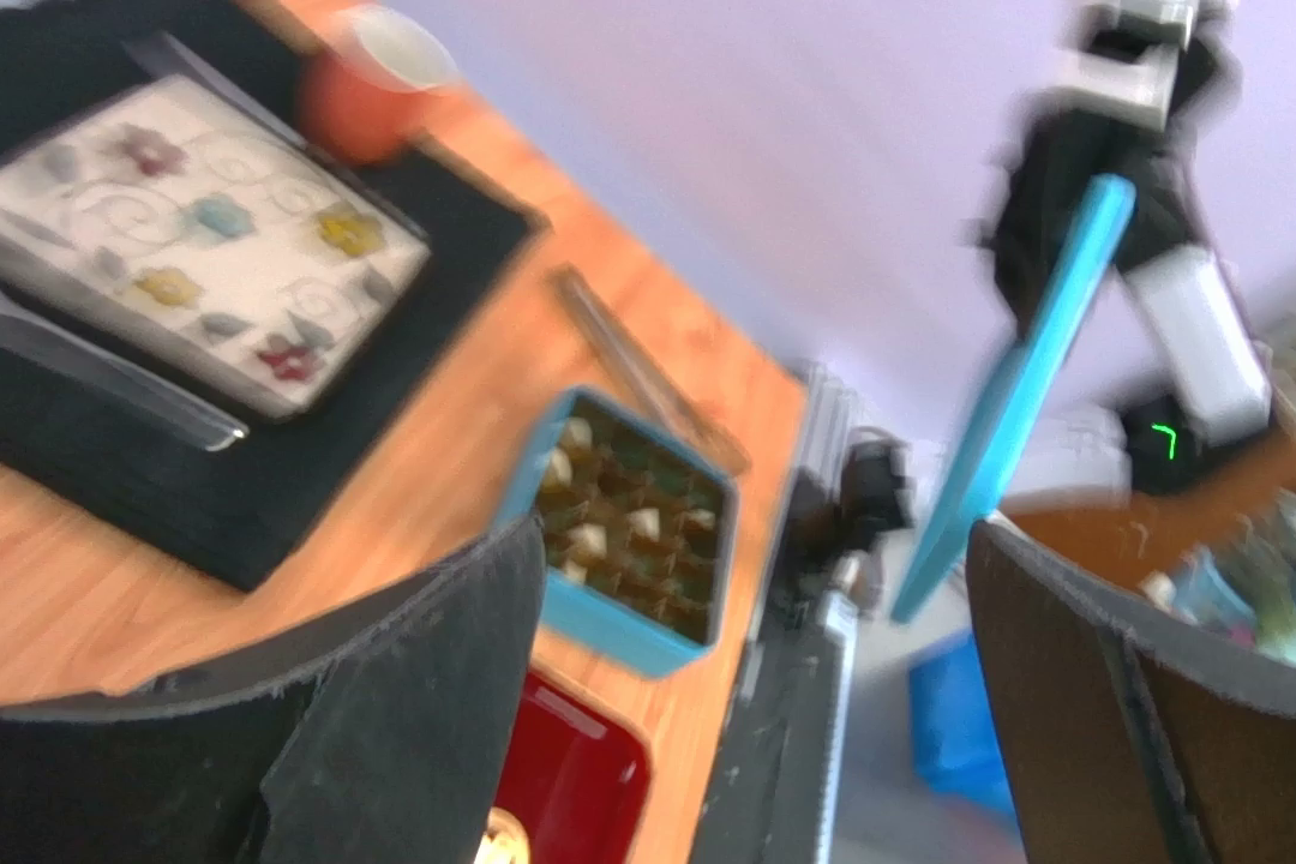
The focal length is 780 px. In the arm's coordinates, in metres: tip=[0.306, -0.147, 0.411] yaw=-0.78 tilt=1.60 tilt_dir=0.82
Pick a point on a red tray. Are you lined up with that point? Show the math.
Red tray: at (573, 790)
Going straight down, the gripper lands: below the picture
Gap right in the picture ≈ 0.169 m
Gap up in the picture ≈ 0.089 m
Picture right, in the arm's axes = (cos(yaw), sin(yaw)) = (cos(-0.78), sin(-0.78)) = (0.711, -0.703)
Picture up, in the arm's axes = (-sin(yaw), cos(yaw)) = (0.703, 0.711)
Move = gap right × picture right + gap up × picture up = 0.169 × (0.711, -0.703) + 0.089 × (0.703, 0.711) = (0.183, -0.056) m
Target = tip + move = (0.306, -0.147) + (0.183, -0.056) = (0.489, -0.203) m
Length of the move = √(0.183² + (-0.056)²) = 0.191 m
Lined up (within 0.02 m)? 0.191 ≥ 0.02, so no
